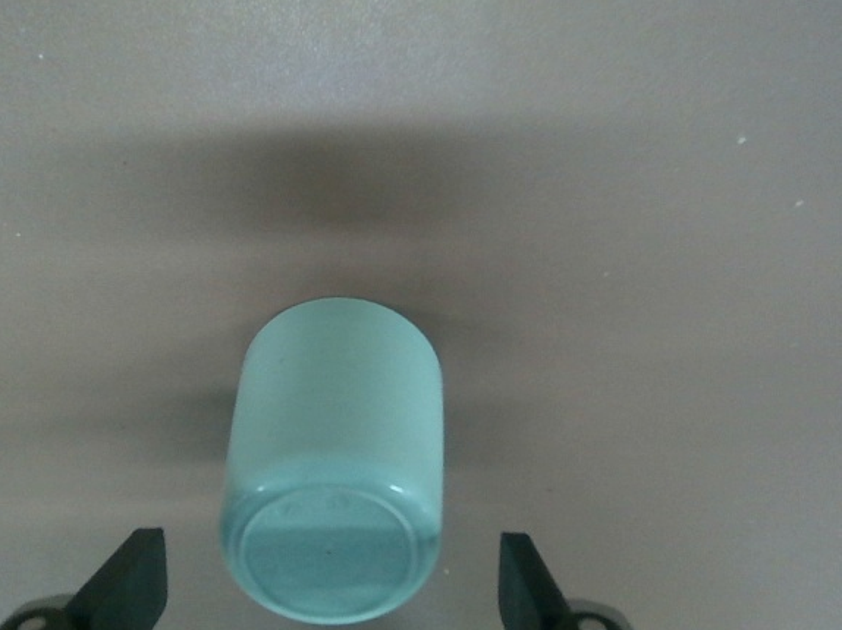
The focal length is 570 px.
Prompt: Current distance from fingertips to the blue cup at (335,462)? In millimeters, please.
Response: Approximately 46 mm.

